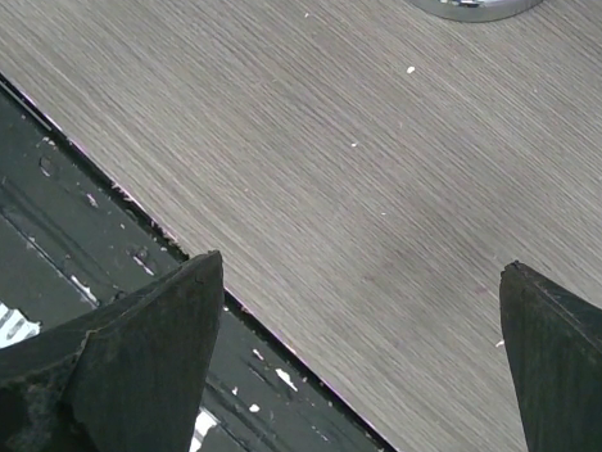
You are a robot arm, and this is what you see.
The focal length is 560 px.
**What's the range from the camera to the spot at (55,243), in cm? Just the number.**
40.2

**how far away is the spot at (265,306) from the camera in this shot
Measure in cm. Just the number.**
37.3

**What's the camera's distance to the spot at (420,150), in cm? Just the number.**
35.7

